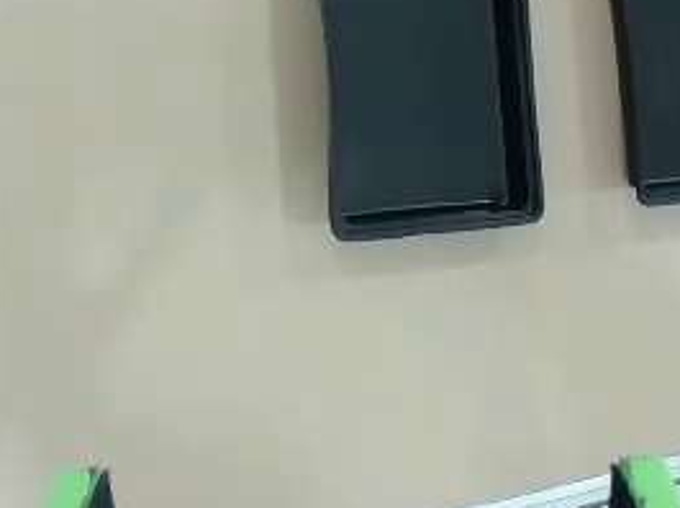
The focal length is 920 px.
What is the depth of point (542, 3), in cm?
61.0
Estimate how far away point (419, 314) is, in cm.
58.8
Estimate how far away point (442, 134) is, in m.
0.590
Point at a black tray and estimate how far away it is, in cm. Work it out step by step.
Pixel: (432, 129)
Opposite edges: (329, 82), (529, 71)
Span in pixels = √((529 − 329)² + (82 − 71)²) = 200 px
Physical span ≈ 12.7 cm
Distance from the camera = focal length × physical span ÷ span in pixels = 920 × 12.7 ÷ 200 = 58.4 cm
